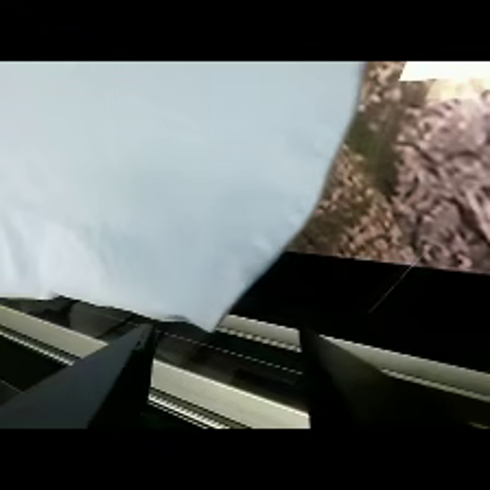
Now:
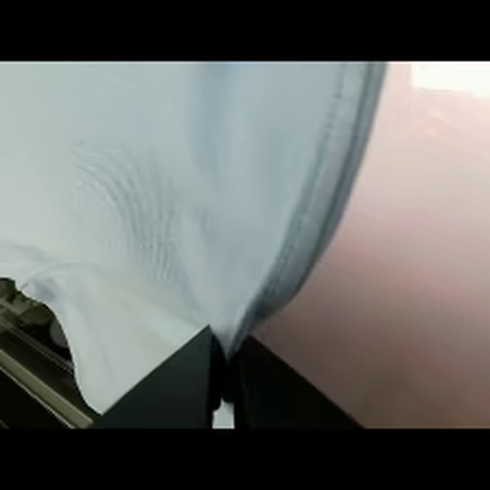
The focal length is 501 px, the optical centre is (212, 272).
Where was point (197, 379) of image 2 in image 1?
on the gripper
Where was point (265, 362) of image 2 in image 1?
on the gripper
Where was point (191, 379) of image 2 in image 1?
on the gripper
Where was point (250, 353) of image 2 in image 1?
on the gripper
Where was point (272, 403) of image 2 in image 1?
on the gripper
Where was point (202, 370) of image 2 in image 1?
on the gripper
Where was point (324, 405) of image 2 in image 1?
on the gripper
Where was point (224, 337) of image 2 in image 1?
on the gripper
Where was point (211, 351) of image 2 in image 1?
on the gripper
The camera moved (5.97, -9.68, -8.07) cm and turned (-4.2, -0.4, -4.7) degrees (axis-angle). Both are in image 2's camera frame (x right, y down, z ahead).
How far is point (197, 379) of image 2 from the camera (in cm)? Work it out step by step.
Match in image 1: it moves with the camera, so can't triangulate
Estimated depth ≈ 12.1 cm
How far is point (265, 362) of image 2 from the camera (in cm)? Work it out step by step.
Match in image 1: it moves with the camera, so can't triangulate
Estimated depth ≈ 13.2 cm
